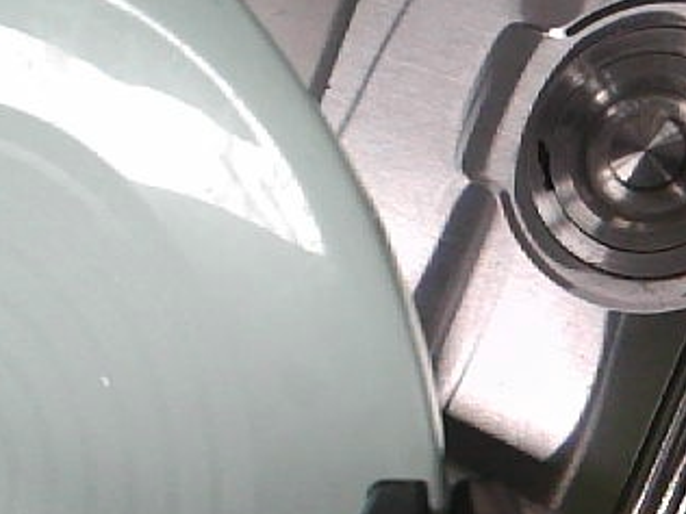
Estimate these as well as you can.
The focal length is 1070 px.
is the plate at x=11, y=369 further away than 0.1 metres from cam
Yes.
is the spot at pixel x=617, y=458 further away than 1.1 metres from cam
No.
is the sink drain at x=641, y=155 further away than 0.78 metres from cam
No.
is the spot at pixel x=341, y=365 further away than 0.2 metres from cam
No.
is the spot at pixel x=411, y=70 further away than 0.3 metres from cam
Yes.
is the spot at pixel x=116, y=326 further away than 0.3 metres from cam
No.
